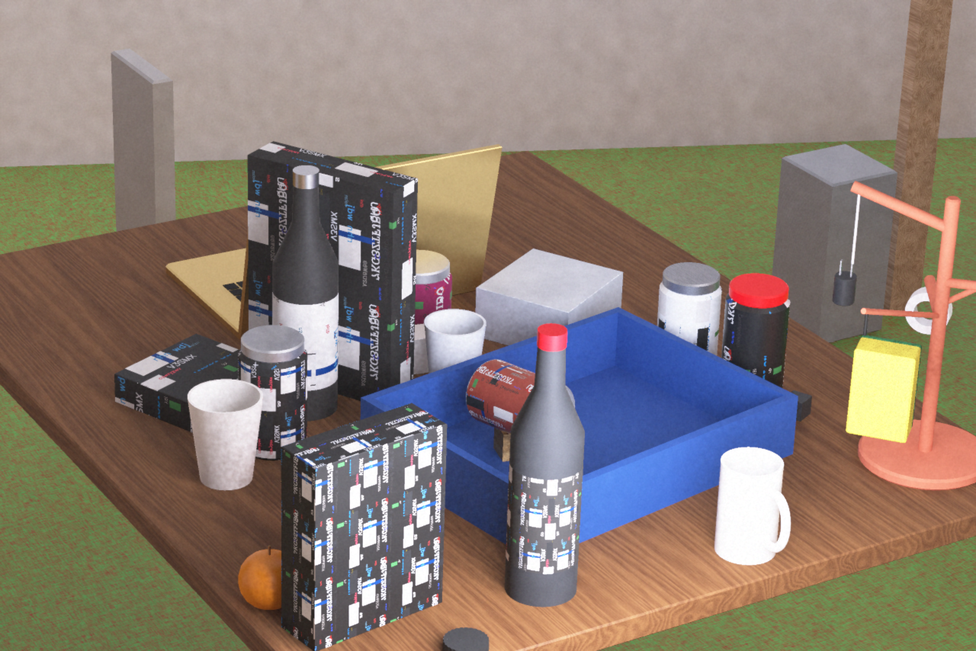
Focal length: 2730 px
Looking from the camera, how much further away is the spot at (618, 311) than the box seen at (362, 525)? No need to be exact. Use a full sentence.
Relative to the camera, the spot at (618, 311) is deeper than the box seen at (362, 525) by 60 cm.
The bottle seen at (545, 483) is less than 100 cm from camera, true? Return a boolean.
False
The sponge seen at (884, 388) is it farther from camera than the spot at (647, 117)? Return a boolean.
False
Relative to the camera, is the spot at (161, 153) farther off than the spot at (768, 456)? Return a boolean.
True
need distance the spot at (834, 287) to the bottle seen at (545, 483)
No need to be exact. Use a full sentence.
Measured in 3D, the distance from the spot at (834, 287) to the bottle seen at (545, 483) is 51 cm.
Let me know the depth of the spot at (86, 283). No need to be exact. Use a full sentence.
The camera depth at the spot at (86, 283) is 352 cm.
